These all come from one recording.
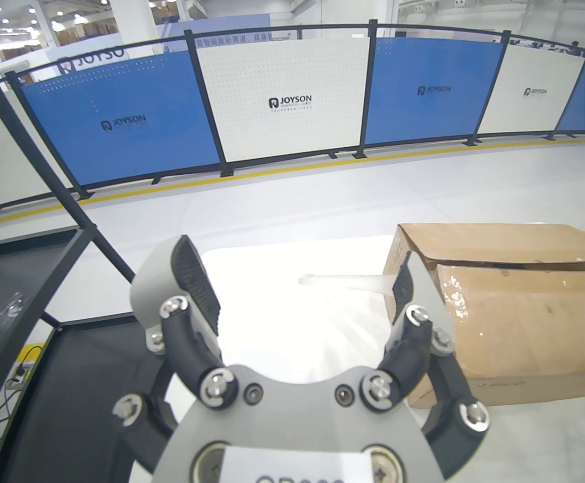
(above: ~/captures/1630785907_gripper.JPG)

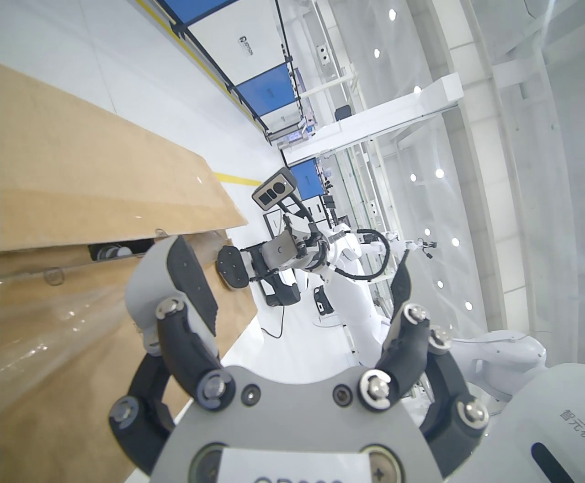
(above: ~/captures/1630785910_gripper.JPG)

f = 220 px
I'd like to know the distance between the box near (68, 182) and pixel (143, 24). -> 2.58 metres
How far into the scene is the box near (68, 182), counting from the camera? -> 0.11 metres
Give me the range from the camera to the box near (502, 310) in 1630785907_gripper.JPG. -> 0.24 metres
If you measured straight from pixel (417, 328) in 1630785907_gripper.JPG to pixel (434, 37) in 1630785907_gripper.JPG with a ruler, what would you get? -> 2.81 metres
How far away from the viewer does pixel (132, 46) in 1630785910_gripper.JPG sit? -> 1.43 metres
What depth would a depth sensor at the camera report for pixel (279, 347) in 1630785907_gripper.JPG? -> 0.39 metres
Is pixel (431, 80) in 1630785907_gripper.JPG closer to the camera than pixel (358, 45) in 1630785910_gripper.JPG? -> yes
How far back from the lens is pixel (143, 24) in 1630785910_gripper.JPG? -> 1.62 metres
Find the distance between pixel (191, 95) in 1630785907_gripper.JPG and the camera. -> 1.79 metres
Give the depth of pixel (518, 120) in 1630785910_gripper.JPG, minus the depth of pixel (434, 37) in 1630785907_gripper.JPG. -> 1.80 metres
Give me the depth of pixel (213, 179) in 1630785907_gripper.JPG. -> 2.25 metres
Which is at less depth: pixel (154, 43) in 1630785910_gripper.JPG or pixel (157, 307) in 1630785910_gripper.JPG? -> pixel (157, 307) in 1630785910_gripper.JPG
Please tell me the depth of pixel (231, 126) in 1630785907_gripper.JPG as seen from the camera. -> 2.04 metres
